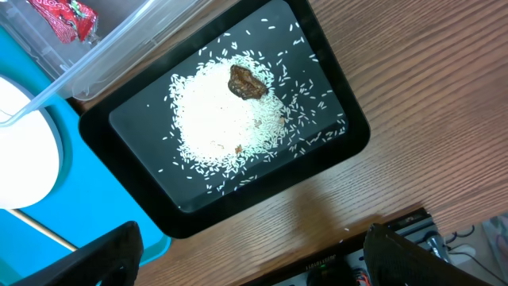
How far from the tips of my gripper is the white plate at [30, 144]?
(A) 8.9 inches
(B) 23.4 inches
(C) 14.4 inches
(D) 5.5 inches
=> (C) 14.4 inches
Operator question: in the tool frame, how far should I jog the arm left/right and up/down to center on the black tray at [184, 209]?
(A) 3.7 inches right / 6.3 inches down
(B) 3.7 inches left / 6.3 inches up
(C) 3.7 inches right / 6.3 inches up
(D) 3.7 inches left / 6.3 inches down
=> (D) 3.7 inches left / 6.3 inches down
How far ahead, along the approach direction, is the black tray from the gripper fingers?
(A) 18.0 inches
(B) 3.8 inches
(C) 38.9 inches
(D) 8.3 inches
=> (D) 8.3 inches
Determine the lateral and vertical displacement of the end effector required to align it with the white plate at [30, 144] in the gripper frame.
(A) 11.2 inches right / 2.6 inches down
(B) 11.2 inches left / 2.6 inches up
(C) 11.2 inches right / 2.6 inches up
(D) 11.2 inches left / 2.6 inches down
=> (D) 11.2 inches left / 2.6 inches down
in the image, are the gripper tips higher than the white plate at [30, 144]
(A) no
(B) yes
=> (A) no
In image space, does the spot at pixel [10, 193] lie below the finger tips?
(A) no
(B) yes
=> (A) no
